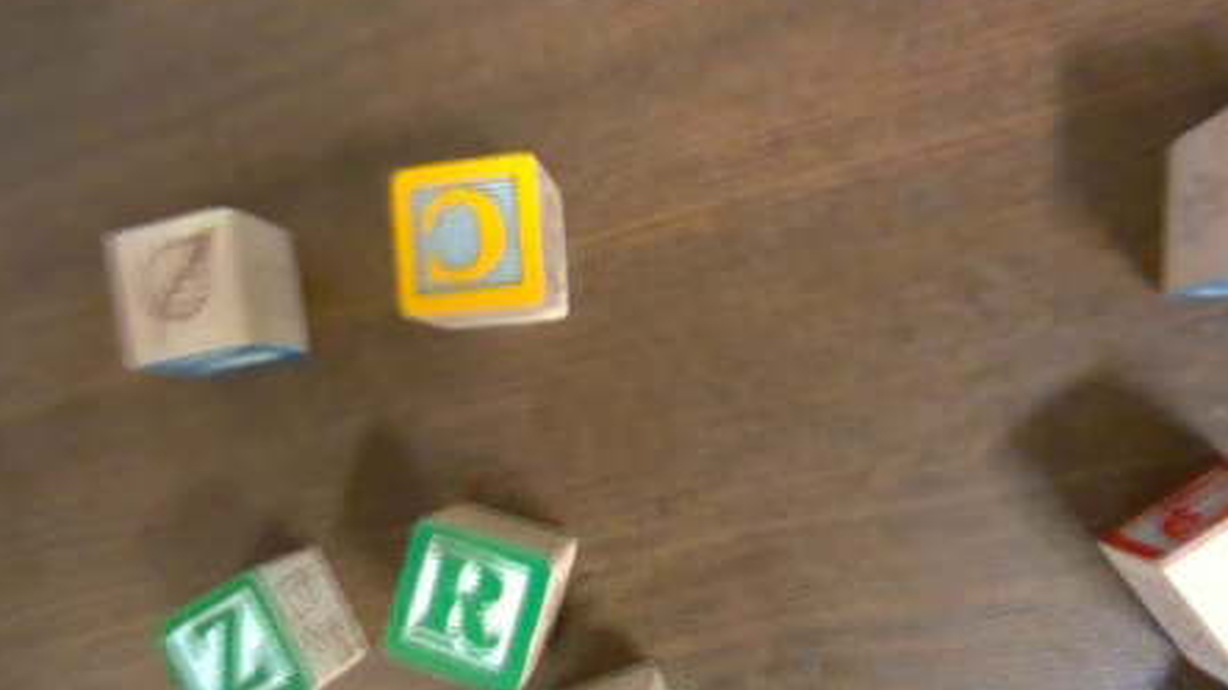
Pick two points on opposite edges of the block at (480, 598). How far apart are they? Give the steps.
Real size ≈ 3.3 cm
Endpoints: (403, 573), (553, 623)
Size in the image = √((553 - 403)² + (623 - 573)²) = 158 px
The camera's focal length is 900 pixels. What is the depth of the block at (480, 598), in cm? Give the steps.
Distance from the camera = focal length · real size / size in the image = 900 · 3.3 / 158 = 18.8 cm
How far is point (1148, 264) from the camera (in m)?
0.185
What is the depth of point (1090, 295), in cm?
18.8
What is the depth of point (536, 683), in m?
0.216
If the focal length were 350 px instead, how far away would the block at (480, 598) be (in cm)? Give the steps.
Distance from the camera = focal length · real size / size in the image = 350 · 3.3 / 158 = 7.3 cm
